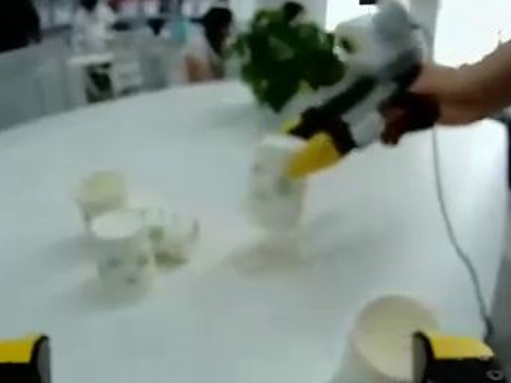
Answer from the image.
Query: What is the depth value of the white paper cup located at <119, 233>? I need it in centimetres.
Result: 29.1 cm
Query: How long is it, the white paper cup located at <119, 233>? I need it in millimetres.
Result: 89 mm
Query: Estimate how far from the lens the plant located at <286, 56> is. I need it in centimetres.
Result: 63.9 cm
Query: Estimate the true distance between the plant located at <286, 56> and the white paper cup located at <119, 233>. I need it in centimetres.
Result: 54.3 cm
